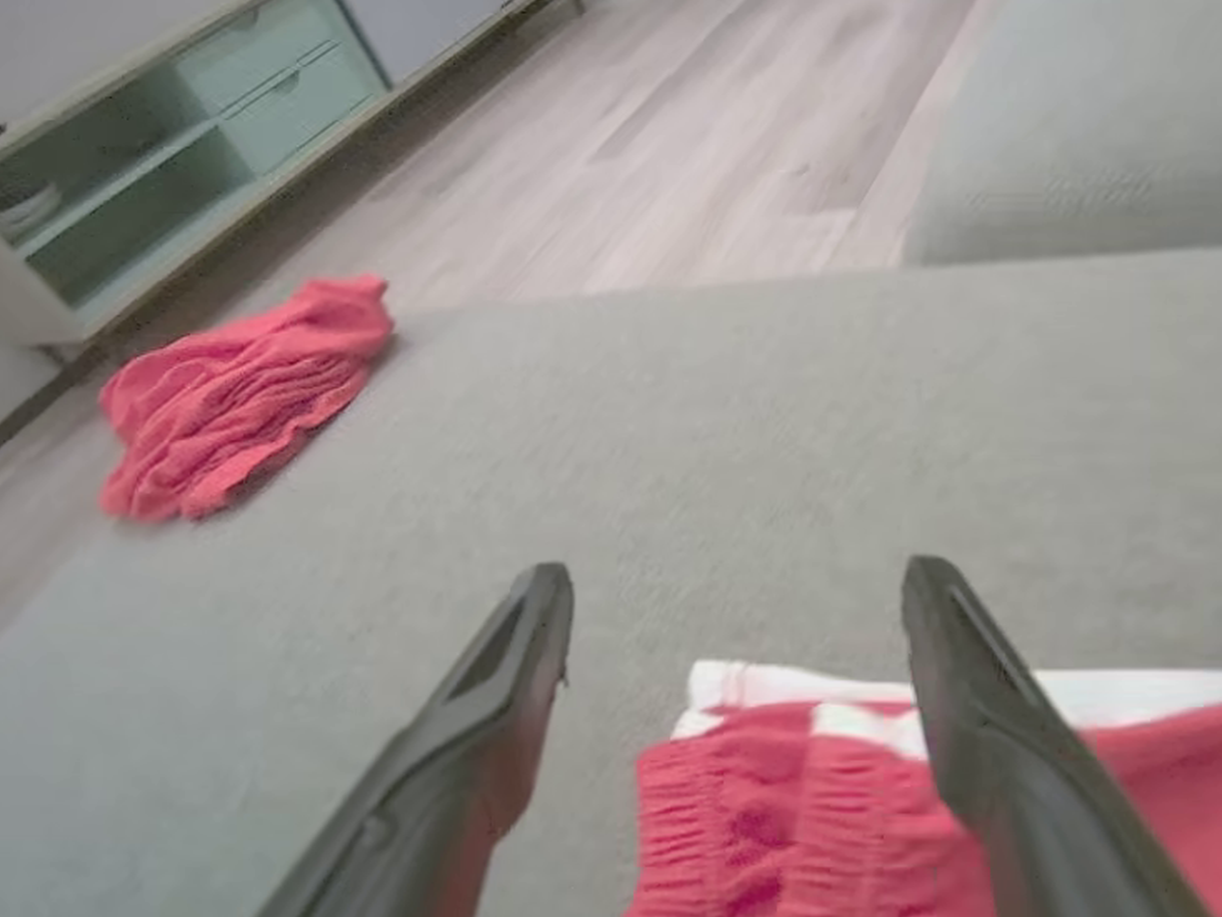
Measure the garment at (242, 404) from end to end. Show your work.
Physical size ≈ 16.2 cm
Edges: (123, 457), (385, 342)
Apparent size = √((385 − 123)² + (457 − 342)²) = 286 px
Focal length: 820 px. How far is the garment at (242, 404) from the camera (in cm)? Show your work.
Distance = focal length × physical size ÷ apparent size = 820 × 16.2 ÷ 286 = 46.4 cm
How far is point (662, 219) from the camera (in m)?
1.450
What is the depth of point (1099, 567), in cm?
23.0
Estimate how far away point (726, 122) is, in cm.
165.1
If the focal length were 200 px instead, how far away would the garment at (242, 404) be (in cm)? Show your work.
Distance = focal length × physical size ÷ apparent size = 200 × 16.2 ÷ 286 = 11.3 cm
